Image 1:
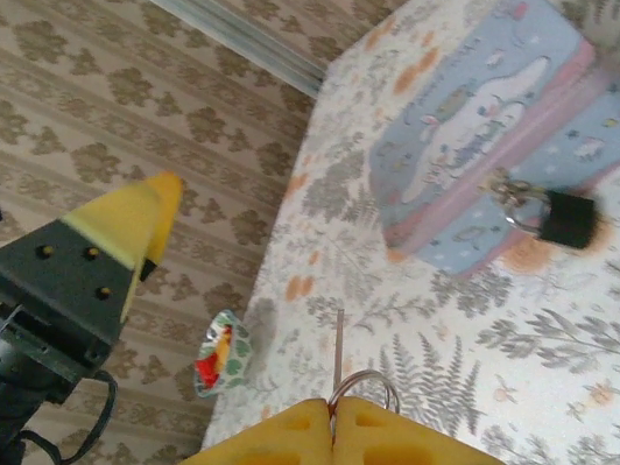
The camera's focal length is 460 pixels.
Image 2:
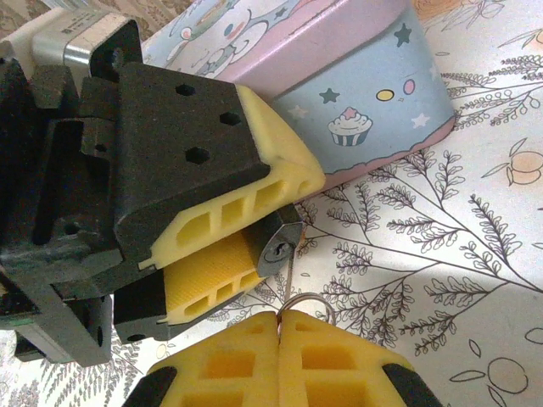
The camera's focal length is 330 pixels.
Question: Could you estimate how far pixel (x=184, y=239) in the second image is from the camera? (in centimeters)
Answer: Roughly 8.4 centimetres.

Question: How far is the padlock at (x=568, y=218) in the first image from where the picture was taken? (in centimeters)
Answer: Roughly 27.3 centimetres.

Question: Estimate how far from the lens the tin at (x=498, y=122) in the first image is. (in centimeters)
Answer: Roughly 27.8 centimetres.

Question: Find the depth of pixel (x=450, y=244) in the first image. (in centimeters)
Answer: Roughly 32.2 centimetres.

